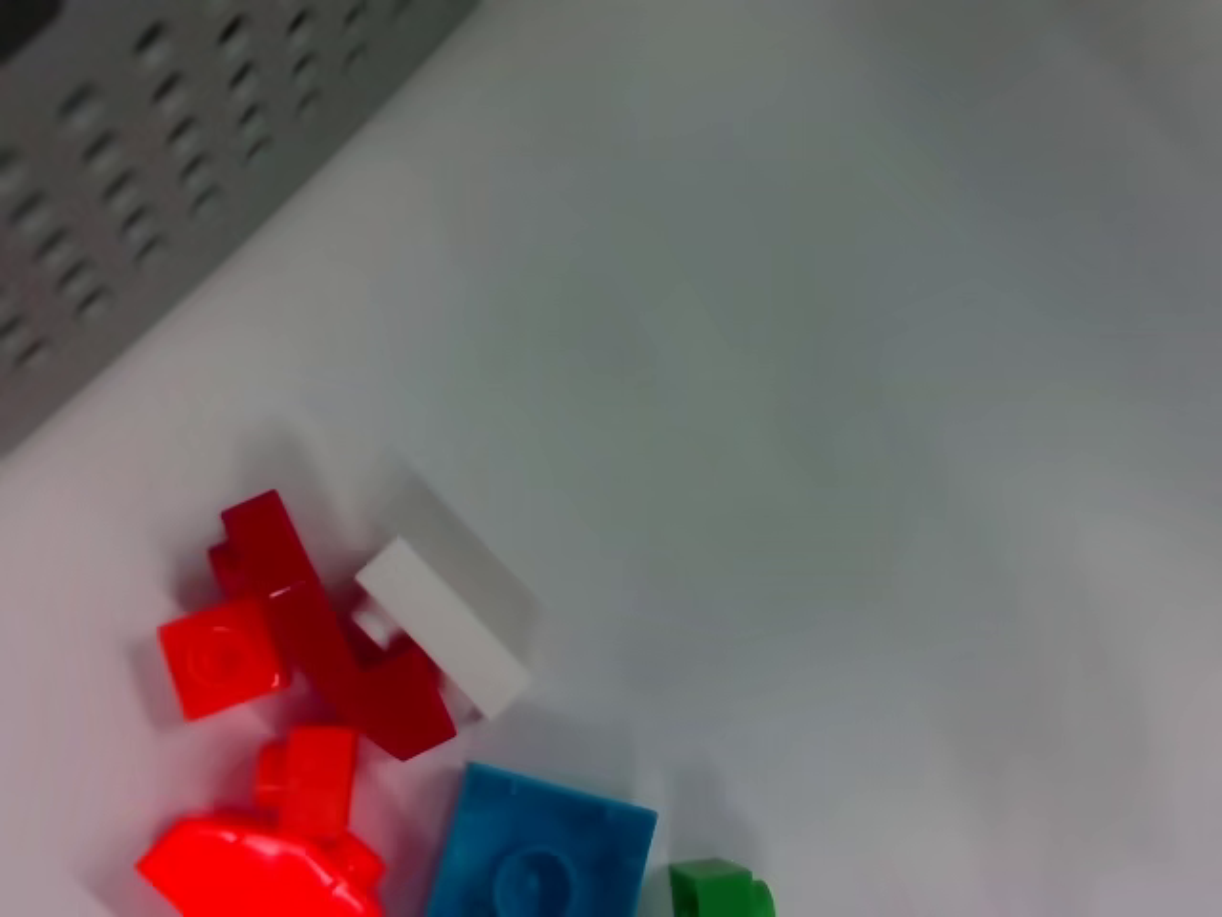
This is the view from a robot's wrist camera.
- Shifting the green block @ (707, 887) which way, left or right in the camera view, would widen the horizontal gap between it and the white block @ (422, 602)?
- right
- Does dragging the white block @ (422, 602) rightward take it away from the middle of the image?
- no
- If paint floods the photo upward from the bottom, does the blue block @ (537, 849) stay clear of it longer than the white block @ (422, 602)?
- no
